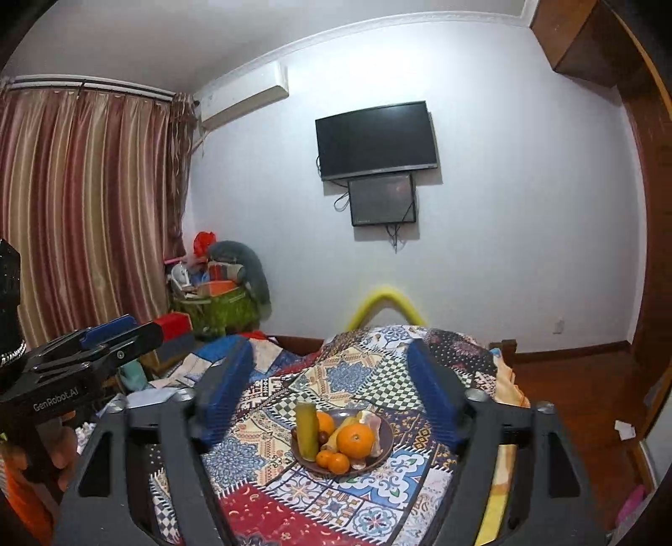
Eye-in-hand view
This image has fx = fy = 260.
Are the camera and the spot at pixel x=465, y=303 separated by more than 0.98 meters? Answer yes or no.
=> Yes.
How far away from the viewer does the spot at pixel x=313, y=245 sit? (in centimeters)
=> 174.3 centimeters.
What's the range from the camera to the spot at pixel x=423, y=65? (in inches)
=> 45.9 inches.
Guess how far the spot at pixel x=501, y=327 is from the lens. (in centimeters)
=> 137.2 centimeters.
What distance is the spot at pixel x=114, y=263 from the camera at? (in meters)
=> 1.411 meters.
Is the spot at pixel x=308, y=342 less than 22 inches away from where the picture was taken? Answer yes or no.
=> No.
